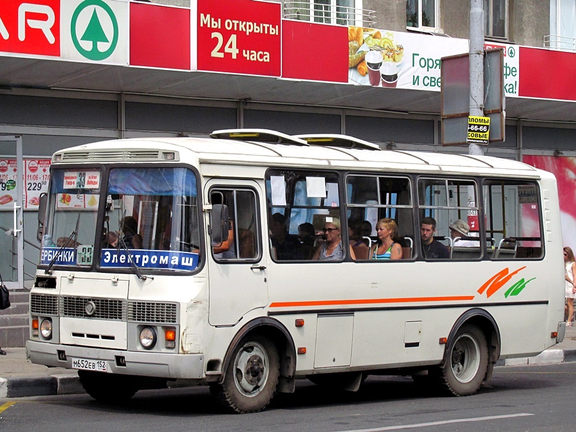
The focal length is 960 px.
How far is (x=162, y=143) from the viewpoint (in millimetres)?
9030

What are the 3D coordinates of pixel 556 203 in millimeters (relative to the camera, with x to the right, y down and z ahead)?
(3492, -165, 12511)

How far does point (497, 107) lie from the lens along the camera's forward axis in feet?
50.9

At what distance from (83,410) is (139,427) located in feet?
4.33

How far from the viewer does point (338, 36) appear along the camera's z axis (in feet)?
56.5

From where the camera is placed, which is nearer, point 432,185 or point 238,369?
point 238,369

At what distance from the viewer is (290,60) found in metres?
16.5

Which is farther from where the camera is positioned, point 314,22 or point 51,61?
point 314,22

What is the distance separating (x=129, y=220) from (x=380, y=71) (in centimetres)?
984

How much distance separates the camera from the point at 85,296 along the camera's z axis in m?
9.00

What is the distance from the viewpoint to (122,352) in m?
8.69

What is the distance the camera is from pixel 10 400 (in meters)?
10.1

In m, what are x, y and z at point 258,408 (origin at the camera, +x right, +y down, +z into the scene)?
(-0.28, 1.84, 9.17)

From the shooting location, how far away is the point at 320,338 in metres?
9.63

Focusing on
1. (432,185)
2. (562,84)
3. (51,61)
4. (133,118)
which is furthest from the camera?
(562,84)

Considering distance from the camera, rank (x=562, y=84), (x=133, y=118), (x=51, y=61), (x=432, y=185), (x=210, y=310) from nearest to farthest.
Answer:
(x=210, y=310)
(x=432, y=185)
(x=51, y=61)
(x=133, y=118)
(x=562, y=84)

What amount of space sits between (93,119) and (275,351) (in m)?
8.08

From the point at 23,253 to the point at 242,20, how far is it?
17.1 ft

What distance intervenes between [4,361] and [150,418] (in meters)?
4.15

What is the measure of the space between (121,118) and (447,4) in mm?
8426

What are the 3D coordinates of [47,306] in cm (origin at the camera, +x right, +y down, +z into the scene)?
(-232, 88, 931)

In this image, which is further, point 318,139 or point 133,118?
point 133,118

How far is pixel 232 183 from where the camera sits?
913 cm
